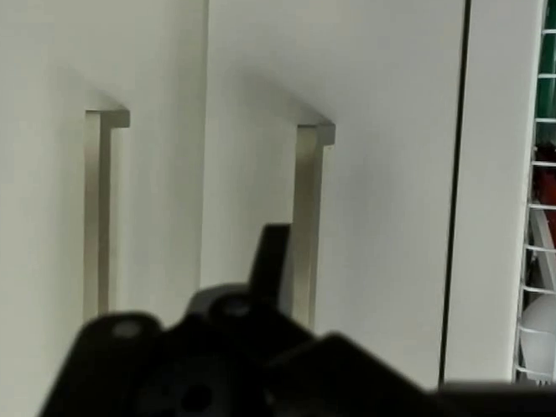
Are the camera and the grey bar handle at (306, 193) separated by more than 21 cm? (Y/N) Y
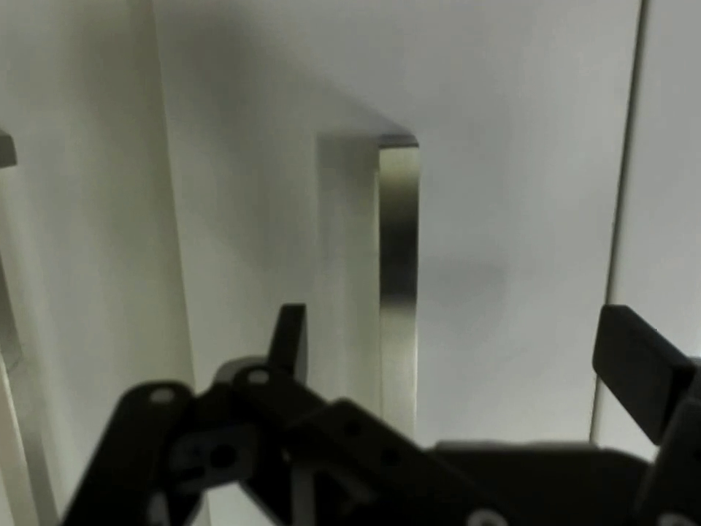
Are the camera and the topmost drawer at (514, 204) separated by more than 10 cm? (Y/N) Y
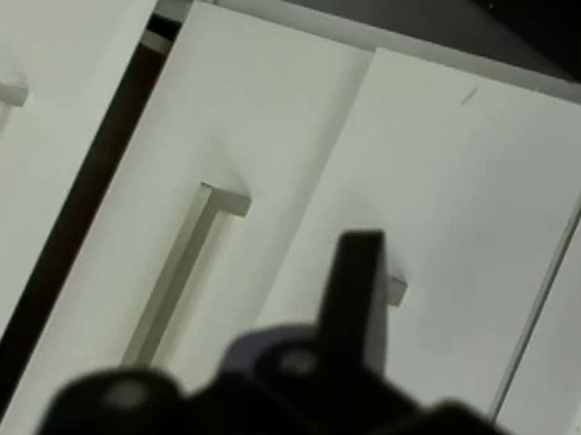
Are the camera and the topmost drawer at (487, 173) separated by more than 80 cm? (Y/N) N
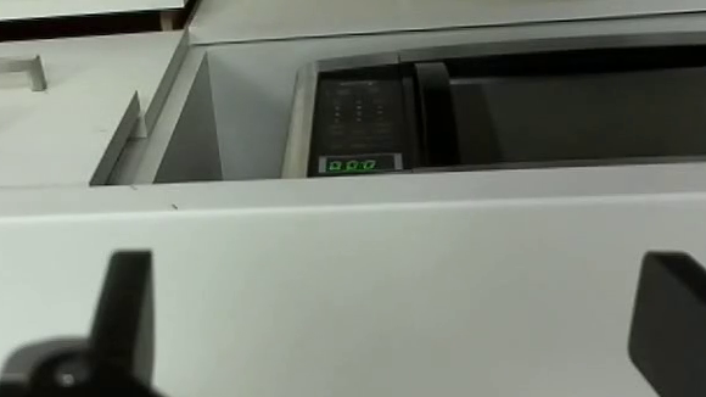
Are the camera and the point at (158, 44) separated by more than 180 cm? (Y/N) N
